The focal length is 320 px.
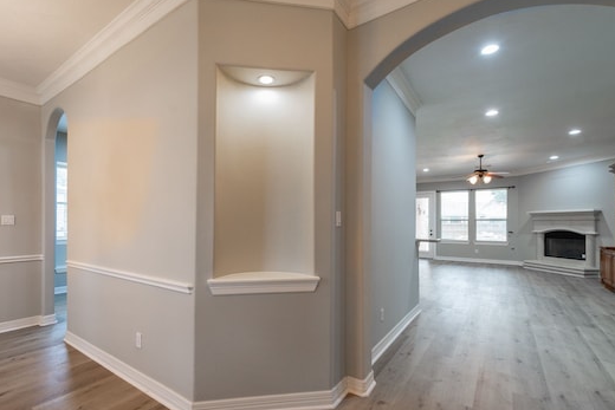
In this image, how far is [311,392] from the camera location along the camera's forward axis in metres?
2.11

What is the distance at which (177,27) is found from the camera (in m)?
2.16

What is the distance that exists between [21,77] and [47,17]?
148 centimetres

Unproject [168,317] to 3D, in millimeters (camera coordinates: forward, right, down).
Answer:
(2113, -977, 788)

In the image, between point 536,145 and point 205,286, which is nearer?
point 205,286

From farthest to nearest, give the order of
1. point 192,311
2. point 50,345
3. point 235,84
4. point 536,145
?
point 536,145 → point 50,345 → point 235,84 → point 192,311

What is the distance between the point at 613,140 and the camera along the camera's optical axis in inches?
257

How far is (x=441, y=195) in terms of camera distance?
11.1m

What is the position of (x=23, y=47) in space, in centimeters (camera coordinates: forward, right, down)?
(281, -266, -147)

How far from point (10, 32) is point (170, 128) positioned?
190cm

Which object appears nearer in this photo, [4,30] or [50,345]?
[4,30]

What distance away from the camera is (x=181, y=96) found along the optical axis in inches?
83.1

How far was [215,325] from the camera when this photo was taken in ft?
6.52

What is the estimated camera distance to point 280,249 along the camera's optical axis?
7.64 ft

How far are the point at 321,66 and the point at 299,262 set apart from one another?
136 cm

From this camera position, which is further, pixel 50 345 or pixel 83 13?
pixel 50 345

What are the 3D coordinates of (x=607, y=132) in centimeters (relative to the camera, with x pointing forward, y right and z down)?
(603, 515, -123)

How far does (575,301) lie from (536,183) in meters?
5.05

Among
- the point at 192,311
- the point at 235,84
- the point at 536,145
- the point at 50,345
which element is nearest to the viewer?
the point at 192,311

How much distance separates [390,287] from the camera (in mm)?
3384

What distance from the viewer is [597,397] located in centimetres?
246

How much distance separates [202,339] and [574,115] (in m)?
5.85

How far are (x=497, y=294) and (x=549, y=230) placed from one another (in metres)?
4.53
